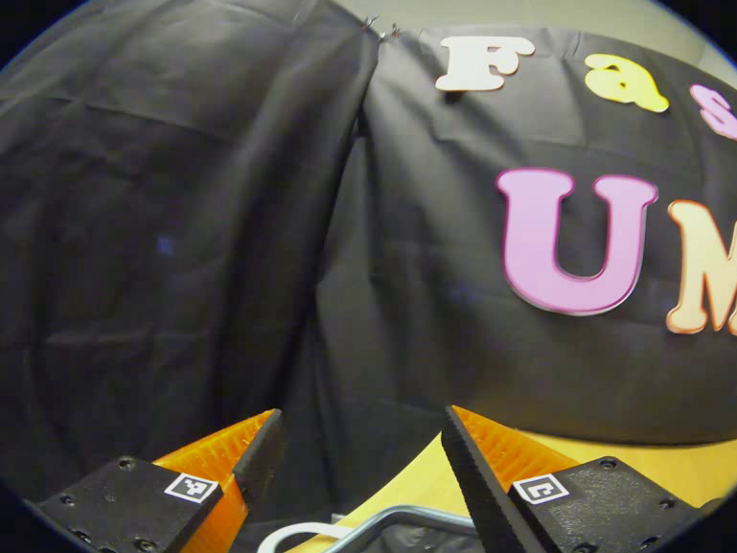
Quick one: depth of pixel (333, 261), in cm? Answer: 76.2 centimetres
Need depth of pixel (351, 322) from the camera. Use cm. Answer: 74.6 centimetres
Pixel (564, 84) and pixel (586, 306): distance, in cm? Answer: 59.6 centimetres
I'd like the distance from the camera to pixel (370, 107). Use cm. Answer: 76.2 centimetres
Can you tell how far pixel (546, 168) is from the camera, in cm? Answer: 54.0 centimetres
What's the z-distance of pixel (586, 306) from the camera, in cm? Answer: 51.0 centimetres
